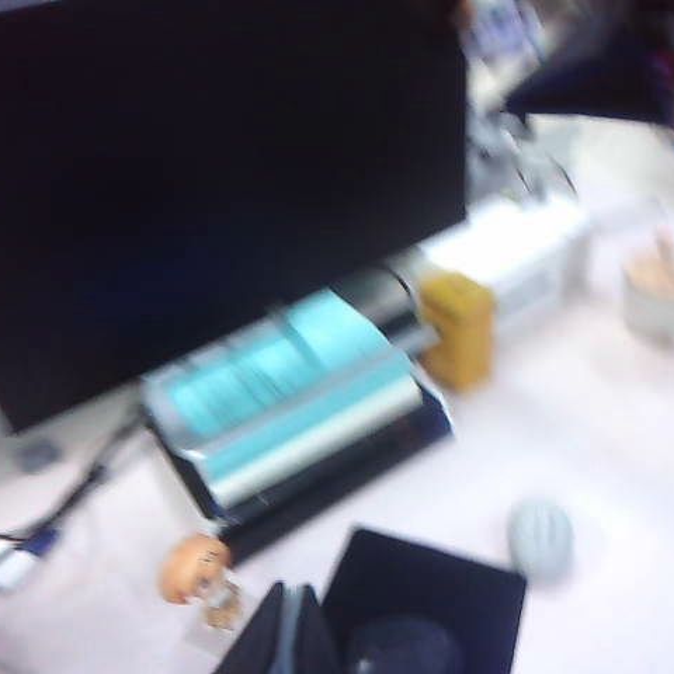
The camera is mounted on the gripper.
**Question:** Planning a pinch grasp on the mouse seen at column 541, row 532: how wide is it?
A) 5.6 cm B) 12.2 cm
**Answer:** A

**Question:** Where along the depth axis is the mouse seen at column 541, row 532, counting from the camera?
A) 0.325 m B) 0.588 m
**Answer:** B

